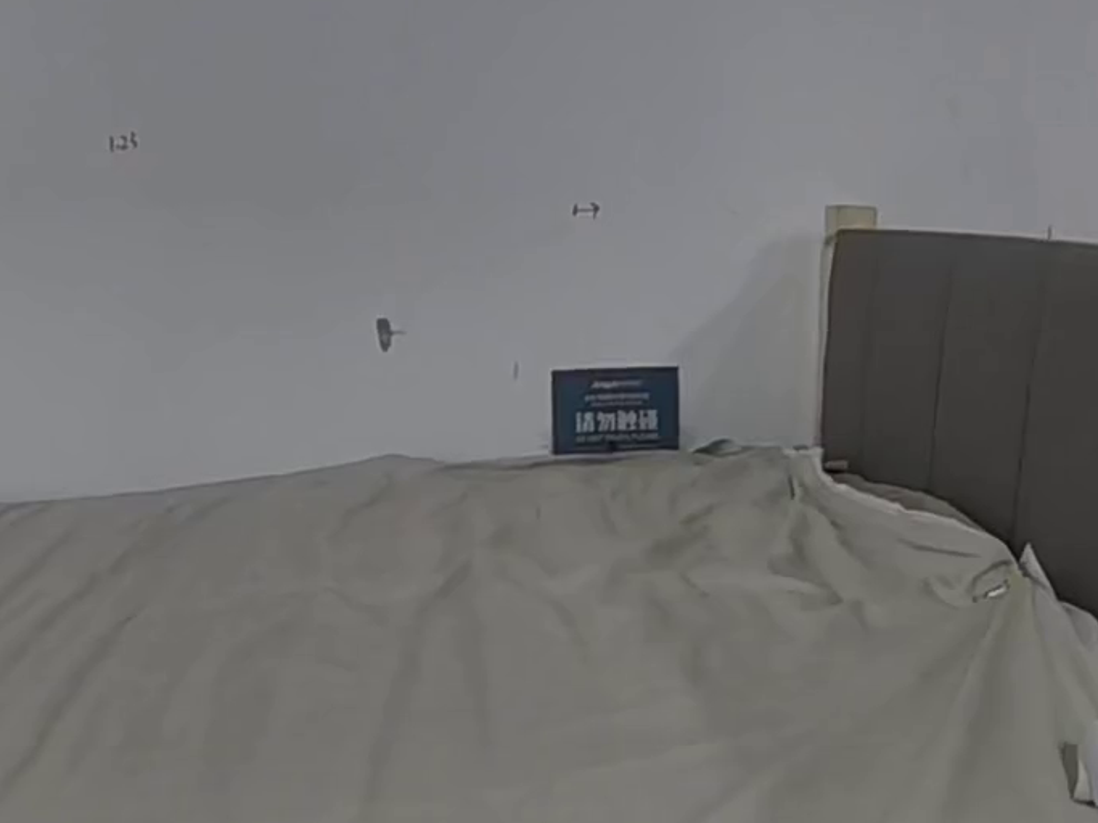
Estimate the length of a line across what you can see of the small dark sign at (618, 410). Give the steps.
Physical span ≈ 17.5 cm
Endpoints: (554, 413), (679, 408)
Span in pixels = √((679 - 554)² + (413 - 408)²) = 125 px
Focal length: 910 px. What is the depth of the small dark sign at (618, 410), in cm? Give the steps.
Distance from the camera = focal length × physical span / span in pixels = 910 × 17.5 / 125 = 127.4 cm
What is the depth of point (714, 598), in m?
0.72
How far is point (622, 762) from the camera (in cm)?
51.9
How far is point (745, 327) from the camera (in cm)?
122.2
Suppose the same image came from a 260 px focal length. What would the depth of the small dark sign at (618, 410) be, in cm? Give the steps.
Distance from the camera = focal length × physical span / span in pixels = 260 × 17.5 / 125 = 36.4 cm
